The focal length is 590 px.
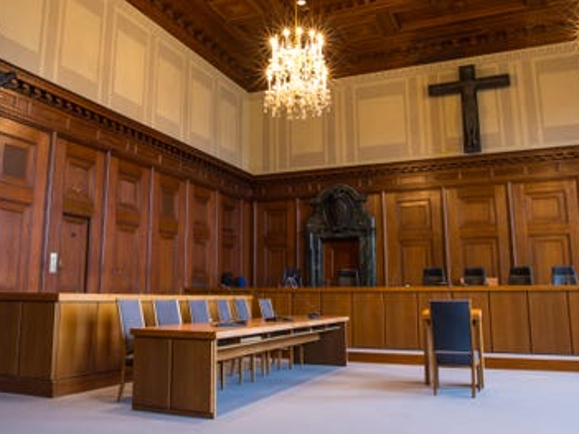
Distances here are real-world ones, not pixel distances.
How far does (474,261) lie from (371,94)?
3.79 meters

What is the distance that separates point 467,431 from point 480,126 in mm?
8017

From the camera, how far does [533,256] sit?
428 inches

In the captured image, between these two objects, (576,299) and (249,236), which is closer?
(576,299)

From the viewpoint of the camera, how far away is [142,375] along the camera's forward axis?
4904mm

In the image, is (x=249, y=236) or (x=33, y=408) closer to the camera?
(x=33, y=408)

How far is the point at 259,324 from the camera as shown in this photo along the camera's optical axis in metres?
6.12

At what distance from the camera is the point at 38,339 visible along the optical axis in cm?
540

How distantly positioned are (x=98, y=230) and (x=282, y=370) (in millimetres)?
3100

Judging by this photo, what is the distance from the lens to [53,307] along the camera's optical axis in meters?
5.37

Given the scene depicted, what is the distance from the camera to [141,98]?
29.7 feet

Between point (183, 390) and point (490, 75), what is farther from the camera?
point (490, 75)

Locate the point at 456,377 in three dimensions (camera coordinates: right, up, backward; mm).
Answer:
(1930, -1859, -7382)

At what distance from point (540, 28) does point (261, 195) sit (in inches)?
243

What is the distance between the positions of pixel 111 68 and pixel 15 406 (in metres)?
5.12

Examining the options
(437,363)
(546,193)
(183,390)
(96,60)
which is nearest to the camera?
(183,390)

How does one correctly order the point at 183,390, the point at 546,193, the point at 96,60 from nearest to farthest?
the point at 183,390 → the point at 96,60 → the point at 546,193

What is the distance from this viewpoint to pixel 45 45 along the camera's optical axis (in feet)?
23.1

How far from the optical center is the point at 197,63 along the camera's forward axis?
10758 mm

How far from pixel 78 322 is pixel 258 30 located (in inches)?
272

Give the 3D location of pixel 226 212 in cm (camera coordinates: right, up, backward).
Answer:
(-127, 11, -1175)

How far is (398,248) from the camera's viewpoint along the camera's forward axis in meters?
11.6

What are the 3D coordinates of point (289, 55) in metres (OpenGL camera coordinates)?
(-0.01, 2.00, -7.19)
